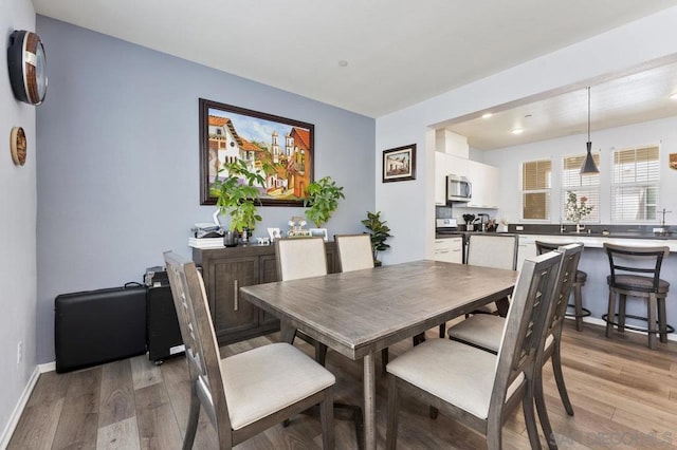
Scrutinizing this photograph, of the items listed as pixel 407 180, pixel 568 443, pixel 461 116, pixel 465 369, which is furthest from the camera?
pixel 407 180

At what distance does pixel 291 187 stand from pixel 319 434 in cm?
255

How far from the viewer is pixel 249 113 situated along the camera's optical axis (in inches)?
125

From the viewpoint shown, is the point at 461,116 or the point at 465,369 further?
the point at 461,116

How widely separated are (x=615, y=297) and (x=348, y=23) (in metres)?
3.51

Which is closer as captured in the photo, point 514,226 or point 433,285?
point 433,285

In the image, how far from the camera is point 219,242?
8.89ft

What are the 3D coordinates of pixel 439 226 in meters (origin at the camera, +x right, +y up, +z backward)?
(1.74, -0.03, -5.05)

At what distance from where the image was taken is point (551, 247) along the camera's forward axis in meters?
3.05

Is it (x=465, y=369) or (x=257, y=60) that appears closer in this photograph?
(x=465, y=369)

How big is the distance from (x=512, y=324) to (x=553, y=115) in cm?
435

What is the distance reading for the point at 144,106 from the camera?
258 cm

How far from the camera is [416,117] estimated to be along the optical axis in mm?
3863

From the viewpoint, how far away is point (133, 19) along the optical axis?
7.27ft

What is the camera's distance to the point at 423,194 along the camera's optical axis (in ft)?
12.4

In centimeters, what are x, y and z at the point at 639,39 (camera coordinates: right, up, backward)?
(227, 140, -222)

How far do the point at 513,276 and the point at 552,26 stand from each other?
1.97 m

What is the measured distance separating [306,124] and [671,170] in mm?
5286

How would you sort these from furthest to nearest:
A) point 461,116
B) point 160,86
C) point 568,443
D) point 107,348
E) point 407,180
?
point 407,180, point 461,116, point 160,86, point 107,348, point 568,443

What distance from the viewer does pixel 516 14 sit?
2146mm

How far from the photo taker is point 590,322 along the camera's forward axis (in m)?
3.17

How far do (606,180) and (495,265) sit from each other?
3928 mm

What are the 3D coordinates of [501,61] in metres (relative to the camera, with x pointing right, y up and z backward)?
(1.56, 1.56, -2.80)
